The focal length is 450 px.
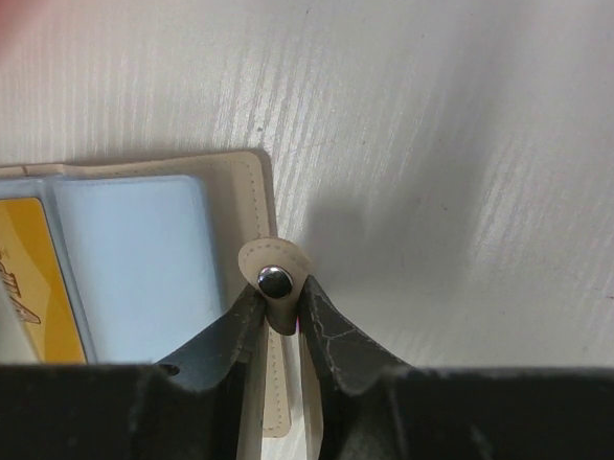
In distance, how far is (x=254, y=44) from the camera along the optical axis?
132 millimetres

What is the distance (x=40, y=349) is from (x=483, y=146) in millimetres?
183

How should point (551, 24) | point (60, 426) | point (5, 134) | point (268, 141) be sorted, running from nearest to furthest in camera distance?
1. point (60, 426)
2. point (551, 24)
3. point (268, 141)
4. point (5, 134)

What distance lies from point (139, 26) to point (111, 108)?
0.093 feet

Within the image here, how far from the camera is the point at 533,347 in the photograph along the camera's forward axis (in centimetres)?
13.8

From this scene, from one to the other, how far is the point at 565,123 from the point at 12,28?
177 millimetres

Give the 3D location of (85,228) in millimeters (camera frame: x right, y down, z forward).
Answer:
(-80, -1, 158)

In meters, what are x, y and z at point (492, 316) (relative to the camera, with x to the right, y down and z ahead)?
(0.056, 0.026, 0.139)

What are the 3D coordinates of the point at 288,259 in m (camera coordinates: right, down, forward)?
(-0.005, 0.008, 0.122)

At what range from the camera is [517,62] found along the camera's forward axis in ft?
0.39

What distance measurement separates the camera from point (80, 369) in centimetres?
3.4

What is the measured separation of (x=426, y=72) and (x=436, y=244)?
1.92 inches

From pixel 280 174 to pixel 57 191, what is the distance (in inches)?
3.30

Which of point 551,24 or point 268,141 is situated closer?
point 551,24

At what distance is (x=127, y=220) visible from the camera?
0.16 m

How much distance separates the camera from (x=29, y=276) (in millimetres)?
170

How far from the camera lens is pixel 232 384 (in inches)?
2.55

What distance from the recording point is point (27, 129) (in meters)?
0.16

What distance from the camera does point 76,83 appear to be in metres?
0.15

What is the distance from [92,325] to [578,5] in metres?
0.18

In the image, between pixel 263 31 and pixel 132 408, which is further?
pixel 263 31

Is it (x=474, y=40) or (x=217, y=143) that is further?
(x=217, y=143)

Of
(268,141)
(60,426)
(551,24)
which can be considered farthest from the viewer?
(268,141)
